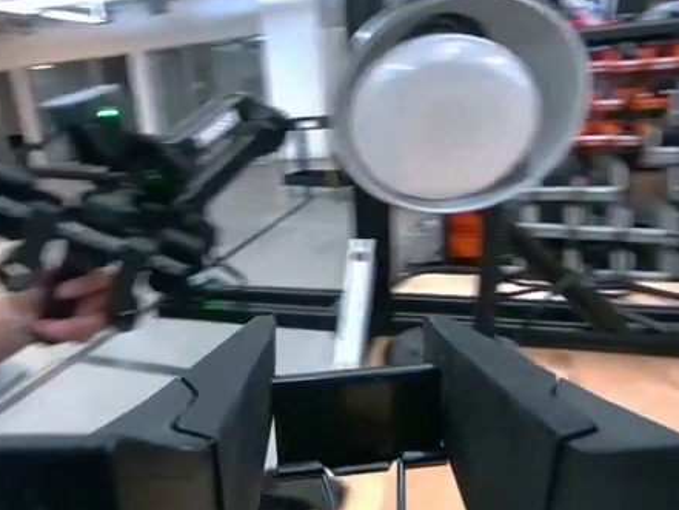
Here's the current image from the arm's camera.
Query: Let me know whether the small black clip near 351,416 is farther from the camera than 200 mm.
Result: No
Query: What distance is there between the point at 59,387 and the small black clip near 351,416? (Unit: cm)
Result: It comes to 228.6 cm.
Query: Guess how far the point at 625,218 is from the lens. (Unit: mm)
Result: That's 1918 mm.
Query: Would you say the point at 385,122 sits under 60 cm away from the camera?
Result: Yes
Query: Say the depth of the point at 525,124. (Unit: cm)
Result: 25.5 cm from the camera.
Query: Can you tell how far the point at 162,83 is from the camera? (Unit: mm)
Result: 4763 mm.
